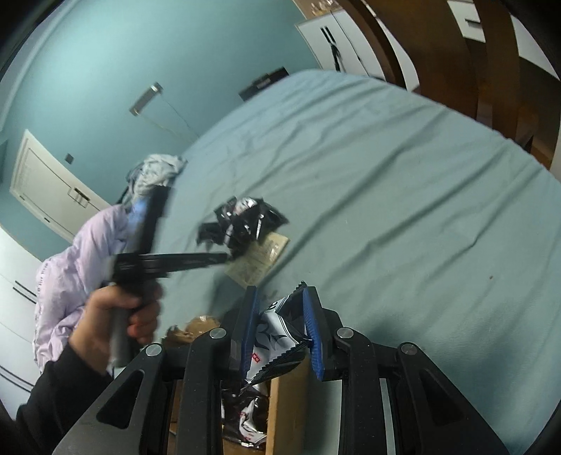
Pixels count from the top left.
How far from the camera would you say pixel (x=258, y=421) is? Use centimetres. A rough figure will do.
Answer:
Depth: 18cm.
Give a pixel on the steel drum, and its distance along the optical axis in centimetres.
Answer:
I can't tell, because I don't see any steel drum.
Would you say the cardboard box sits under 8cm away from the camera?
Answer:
No
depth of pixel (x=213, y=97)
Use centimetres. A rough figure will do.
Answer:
Pixel (x=213, y=97) sits about 143cm away.
